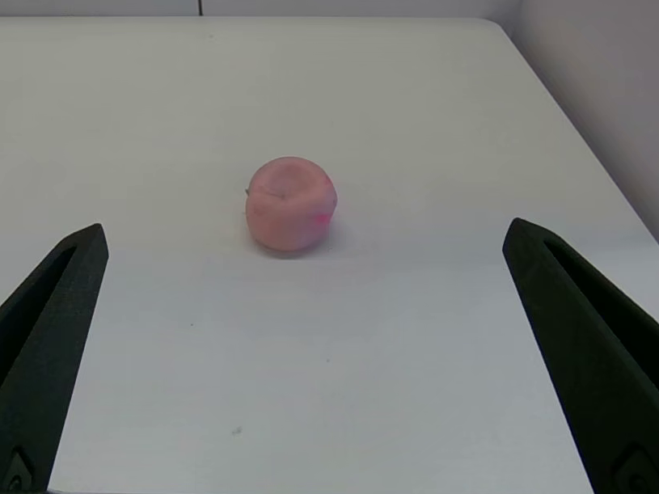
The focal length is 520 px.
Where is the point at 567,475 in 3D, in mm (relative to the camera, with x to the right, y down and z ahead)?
(108, 105, 253)

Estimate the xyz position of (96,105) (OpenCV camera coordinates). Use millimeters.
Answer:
(-220, -134, 471)

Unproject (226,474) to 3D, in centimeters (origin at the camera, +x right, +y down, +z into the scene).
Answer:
(-4.8, 10.5, 23.3)

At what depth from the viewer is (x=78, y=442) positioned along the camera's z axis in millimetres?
235

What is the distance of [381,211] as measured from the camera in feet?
1.264

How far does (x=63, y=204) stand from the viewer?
1.191 feet

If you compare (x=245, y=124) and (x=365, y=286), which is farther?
(x=245, y=124)

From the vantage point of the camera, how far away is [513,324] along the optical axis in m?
0.318

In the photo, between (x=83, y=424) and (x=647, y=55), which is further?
(x=647, y=55)

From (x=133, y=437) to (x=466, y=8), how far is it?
0.639 m

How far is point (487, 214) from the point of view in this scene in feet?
1.286

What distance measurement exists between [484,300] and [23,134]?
39.6 centimetres

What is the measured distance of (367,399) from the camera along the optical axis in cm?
27.0

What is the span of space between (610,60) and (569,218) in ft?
0.614

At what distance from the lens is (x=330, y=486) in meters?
0.236

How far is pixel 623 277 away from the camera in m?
0.356

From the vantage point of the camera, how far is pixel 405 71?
56.2cm

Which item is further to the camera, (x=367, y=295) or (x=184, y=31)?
(x=184, y=31)

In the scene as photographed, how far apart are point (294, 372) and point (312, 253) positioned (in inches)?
3.66

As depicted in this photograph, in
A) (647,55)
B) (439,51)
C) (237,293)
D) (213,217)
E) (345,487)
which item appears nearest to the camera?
(345,487)

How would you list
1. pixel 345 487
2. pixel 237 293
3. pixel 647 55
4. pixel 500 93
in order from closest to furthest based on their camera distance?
pixel 345 487, pixel 237 293, pixel 647 55, pixel 500 93

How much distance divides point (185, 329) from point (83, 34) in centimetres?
47.7

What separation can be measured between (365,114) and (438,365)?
10.67 inches
